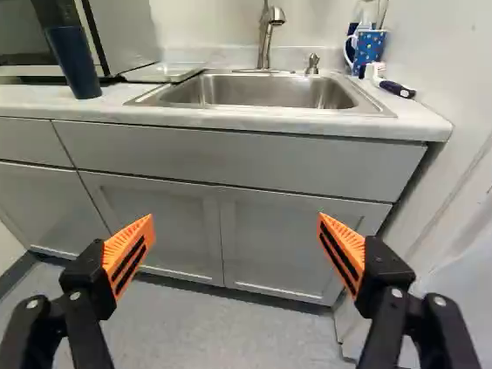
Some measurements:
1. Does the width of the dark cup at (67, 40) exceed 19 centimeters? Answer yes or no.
no
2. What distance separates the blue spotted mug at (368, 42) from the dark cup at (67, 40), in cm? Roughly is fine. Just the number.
89
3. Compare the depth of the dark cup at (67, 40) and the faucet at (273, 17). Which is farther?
faucet
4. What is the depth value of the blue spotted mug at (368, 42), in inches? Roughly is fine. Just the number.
27
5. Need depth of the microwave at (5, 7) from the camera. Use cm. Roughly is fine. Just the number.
58
